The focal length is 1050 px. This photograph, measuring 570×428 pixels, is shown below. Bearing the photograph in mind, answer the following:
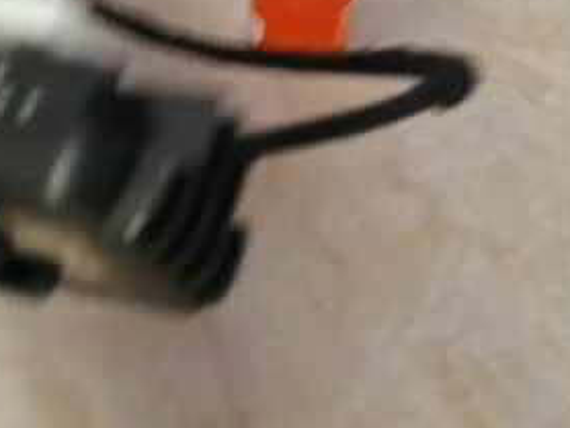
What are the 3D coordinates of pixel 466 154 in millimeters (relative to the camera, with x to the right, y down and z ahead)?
(87, -28, 497)

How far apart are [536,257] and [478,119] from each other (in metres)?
0.09

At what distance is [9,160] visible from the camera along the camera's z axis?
0.403ft

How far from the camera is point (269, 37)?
516 mm

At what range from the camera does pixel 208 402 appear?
0.39 meters

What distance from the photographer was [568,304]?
1.450 feet

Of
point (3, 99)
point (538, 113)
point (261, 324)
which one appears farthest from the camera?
point (538, 113)

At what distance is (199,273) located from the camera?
132 millimetres

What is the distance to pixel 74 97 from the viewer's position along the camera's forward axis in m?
0.12

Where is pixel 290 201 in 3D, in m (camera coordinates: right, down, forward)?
(0.002, -0.005, 0.464)

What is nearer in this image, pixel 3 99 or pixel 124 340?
pixel 3 99

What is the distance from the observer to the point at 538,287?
446mm

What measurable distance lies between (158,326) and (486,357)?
0.13m

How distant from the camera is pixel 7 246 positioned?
0.15 meters

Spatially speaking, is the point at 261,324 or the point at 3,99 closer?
the point at 3,99

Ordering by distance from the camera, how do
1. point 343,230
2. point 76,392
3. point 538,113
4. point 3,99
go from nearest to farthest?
point 3,99, point 76,392, point 343,230, point 538,113

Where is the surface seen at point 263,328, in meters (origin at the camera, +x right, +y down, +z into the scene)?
(-0.009, 0.046, 0.418)

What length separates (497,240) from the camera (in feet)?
1.52

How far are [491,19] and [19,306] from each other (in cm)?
31.1

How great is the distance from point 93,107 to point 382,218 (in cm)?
34.9

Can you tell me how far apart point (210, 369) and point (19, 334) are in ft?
0.25

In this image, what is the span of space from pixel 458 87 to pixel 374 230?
10.77 inches

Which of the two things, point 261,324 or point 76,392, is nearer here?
point 76,392
